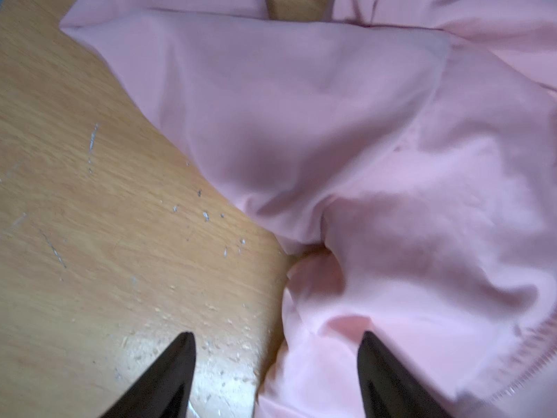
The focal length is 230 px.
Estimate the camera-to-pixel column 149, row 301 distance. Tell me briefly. That's 7.4 inches.
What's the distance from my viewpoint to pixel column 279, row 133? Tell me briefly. About 6.5 inches from the camera.
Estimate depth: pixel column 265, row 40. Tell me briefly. About 6.4 inches.
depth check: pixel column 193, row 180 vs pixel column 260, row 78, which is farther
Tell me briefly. It's pixel column 193, row 180.
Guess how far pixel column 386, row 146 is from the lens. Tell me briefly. Roughly 6.0 inches from the viewpoint.
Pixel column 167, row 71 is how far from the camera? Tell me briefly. The camera is 6.0 inches from pixel column 167, row 71.
